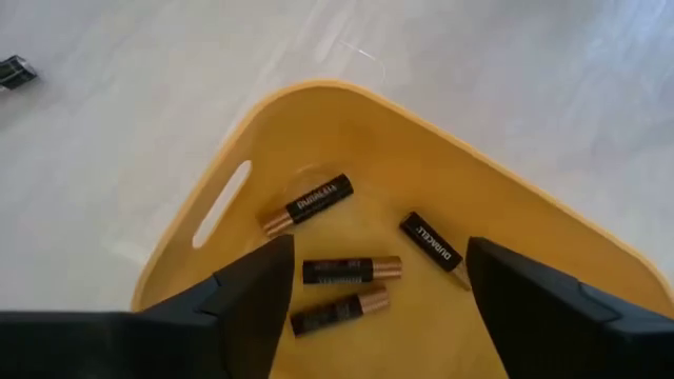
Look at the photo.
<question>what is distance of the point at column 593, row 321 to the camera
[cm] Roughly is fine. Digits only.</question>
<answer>6</answer>
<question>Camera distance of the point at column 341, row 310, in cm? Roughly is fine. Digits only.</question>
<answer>15</answer>
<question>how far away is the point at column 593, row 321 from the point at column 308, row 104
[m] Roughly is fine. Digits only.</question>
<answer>0.09</answer>
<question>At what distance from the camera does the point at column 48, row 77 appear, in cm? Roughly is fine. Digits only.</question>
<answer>16</answer>
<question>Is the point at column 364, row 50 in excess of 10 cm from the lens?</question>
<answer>yes</answer>
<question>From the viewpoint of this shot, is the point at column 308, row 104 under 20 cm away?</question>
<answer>yes</answer>
